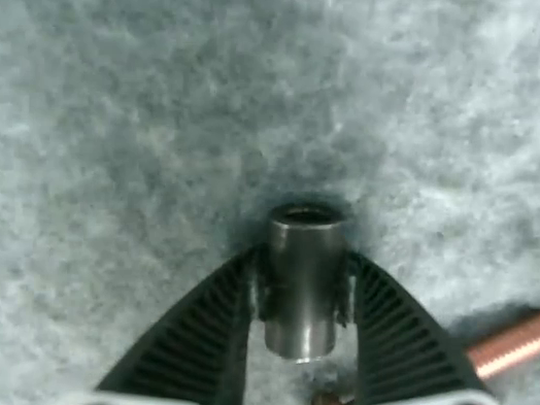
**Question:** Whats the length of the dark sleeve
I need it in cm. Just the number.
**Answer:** 4

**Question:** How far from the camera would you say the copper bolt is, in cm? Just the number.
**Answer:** 12

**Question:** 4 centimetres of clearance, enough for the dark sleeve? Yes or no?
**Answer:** yes

